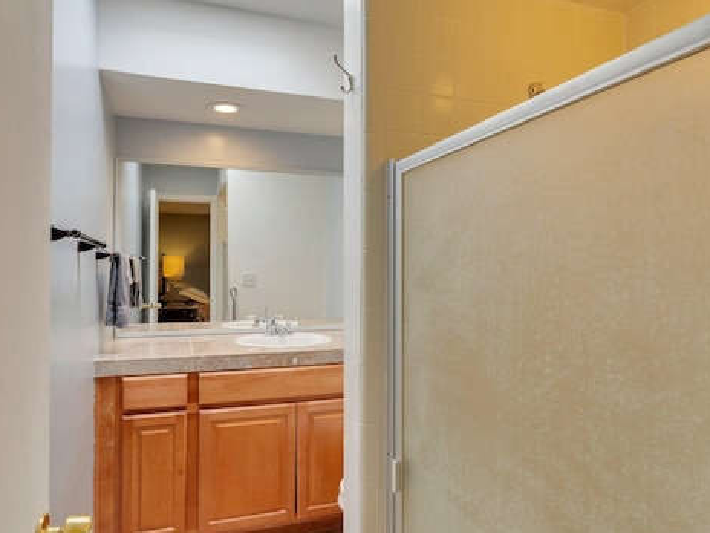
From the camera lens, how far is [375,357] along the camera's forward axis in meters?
1.21

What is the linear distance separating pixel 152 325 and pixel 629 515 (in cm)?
228

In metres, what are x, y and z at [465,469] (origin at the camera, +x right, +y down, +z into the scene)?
(0.23, 0.42, 0.94)

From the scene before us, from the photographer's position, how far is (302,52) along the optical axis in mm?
2025

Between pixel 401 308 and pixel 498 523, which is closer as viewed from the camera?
pixel 498 523

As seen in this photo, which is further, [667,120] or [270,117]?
[270,117]

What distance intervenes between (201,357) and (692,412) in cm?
168

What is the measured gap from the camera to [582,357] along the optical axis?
0.70 meters

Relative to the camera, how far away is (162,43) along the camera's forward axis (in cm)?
179

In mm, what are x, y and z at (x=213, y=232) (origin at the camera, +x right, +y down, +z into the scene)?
(-825, -199, 2499)

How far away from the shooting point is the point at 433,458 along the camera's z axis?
3.39 feet

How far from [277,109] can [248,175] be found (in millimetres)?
511

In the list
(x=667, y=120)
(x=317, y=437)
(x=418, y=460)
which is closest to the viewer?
(x=667, y=120)

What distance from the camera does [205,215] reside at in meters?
2.48

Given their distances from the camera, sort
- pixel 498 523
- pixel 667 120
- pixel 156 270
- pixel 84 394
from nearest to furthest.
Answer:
pixel 667 120 → pixel 498 523 → pixel 84 394 → pixel 156 270

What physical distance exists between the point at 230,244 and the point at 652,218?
88.0 inches

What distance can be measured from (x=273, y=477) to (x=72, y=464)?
89 cm

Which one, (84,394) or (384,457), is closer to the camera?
(384,457)

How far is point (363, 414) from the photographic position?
1.20 meters

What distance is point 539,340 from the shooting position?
768mm

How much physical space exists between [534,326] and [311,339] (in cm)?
168

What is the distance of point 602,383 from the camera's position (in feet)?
2.21

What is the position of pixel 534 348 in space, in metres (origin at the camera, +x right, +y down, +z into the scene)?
(0.30, 0.14, 0.78)
